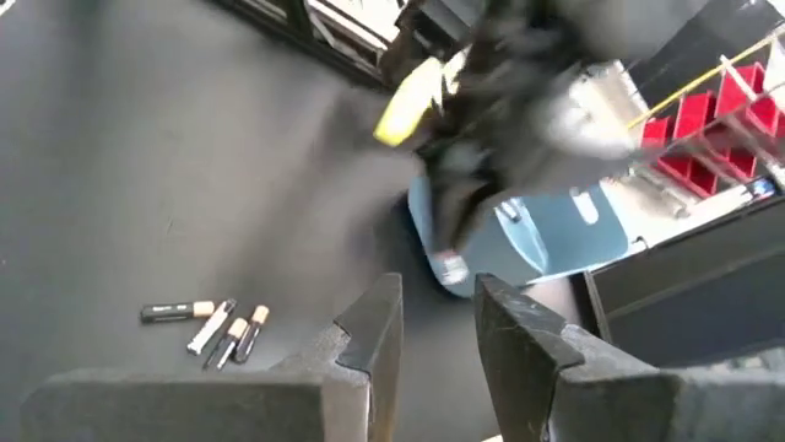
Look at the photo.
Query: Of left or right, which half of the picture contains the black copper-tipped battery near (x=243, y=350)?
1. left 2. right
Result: 1
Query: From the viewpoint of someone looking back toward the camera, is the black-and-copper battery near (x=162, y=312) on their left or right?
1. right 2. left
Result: 1
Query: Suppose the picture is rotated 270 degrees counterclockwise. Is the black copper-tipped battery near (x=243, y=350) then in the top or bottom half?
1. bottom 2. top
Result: 2
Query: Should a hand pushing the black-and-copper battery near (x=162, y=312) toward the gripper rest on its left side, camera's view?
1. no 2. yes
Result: 2
